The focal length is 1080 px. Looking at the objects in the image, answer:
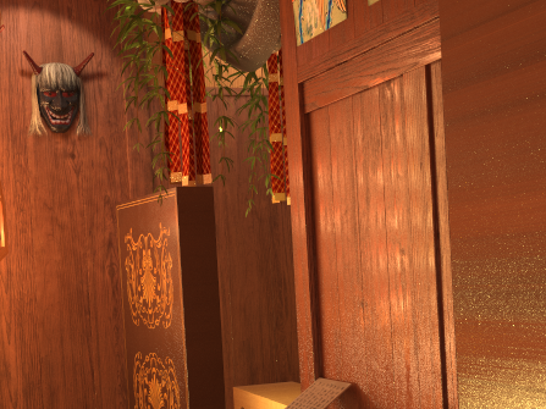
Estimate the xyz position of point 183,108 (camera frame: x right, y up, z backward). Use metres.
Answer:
(-0.34, 0.37, -4.28)

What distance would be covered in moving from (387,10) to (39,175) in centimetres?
312

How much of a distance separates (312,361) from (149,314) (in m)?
1.21

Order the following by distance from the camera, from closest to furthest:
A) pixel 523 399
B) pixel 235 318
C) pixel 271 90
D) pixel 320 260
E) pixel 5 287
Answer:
pixel 523 399 < pixel 320 260 < pixel 271 90 < pixel 5 287 < pixel 235 318

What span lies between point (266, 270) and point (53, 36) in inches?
65.5

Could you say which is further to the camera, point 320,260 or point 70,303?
point 70,303

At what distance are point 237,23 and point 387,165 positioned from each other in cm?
144

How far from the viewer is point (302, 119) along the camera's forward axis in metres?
3.50

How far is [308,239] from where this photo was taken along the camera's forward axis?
3471 millimetres

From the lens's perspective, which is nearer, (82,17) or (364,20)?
(364,20)

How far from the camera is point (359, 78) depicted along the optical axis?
10.2ft

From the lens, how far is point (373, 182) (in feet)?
10.0

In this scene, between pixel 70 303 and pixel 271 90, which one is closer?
pixel 271 90

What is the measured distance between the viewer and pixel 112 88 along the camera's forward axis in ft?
19.0

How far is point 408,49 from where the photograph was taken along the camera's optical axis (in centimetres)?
282

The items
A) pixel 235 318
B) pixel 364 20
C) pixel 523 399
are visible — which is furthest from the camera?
pixel 235 318

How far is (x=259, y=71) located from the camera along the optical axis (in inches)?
239

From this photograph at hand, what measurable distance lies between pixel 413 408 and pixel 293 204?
0.94m

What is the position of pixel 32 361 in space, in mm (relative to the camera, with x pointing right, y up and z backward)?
(-1223, -804, -5520)

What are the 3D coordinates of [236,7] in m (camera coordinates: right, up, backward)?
(-0.14, 0.74, -4.20)

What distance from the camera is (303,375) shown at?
11.6ft

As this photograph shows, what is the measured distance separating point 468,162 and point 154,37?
5.61 meters

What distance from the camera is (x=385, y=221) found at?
2995mm
